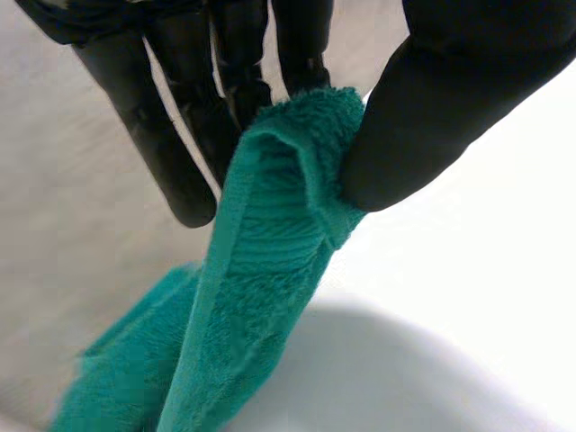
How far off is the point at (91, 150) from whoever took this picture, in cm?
52.4 cm
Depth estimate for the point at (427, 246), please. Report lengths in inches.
11.0 in
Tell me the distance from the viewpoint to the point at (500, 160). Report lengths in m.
0.295 m
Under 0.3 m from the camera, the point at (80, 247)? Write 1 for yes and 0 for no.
0
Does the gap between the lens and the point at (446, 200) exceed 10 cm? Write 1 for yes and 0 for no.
1
